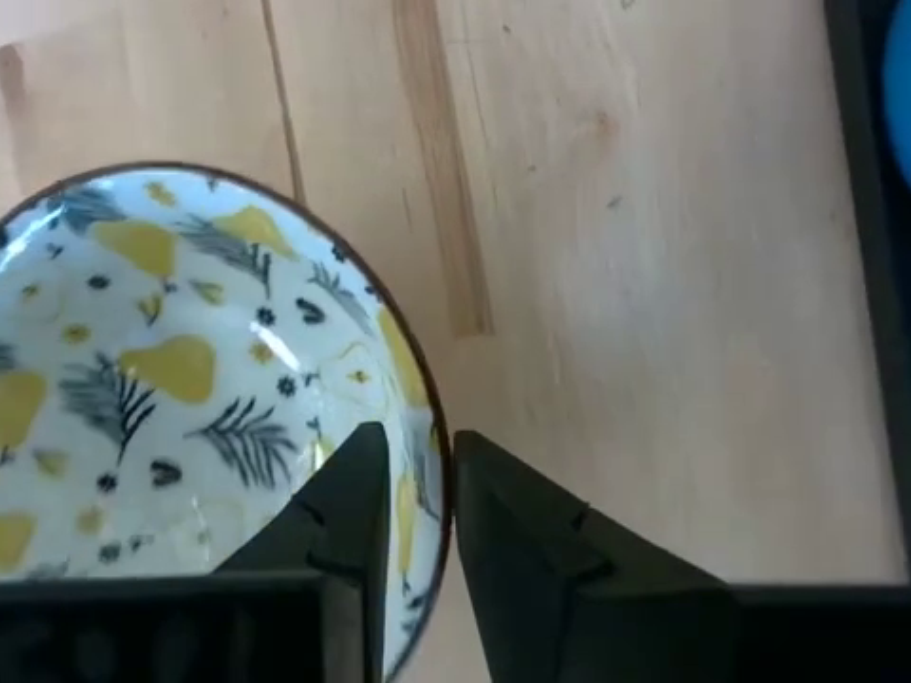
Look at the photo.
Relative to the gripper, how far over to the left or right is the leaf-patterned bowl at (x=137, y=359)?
For the leaf-patterned bowl at (x=137, y=359): 6.9cm to the left.

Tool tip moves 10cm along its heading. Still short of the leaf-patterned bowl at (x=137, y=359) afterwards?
No

